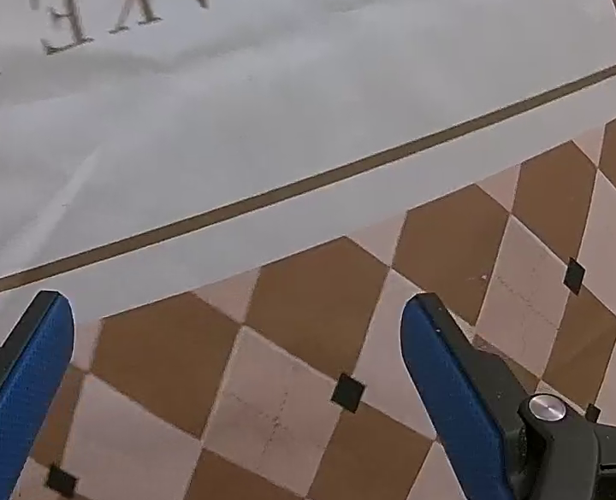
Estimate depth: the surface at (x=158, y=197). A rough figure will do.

18 centimeters

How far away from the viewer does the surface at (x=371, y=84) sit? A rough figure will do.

20 centimeters

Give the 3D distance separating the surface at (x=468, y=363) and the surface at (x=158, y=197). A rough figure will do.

13 centimeters

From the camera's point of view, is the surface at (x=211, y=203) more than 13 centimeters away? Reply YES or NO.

YES

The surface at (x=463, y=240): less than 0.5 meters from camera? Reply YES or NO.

YES

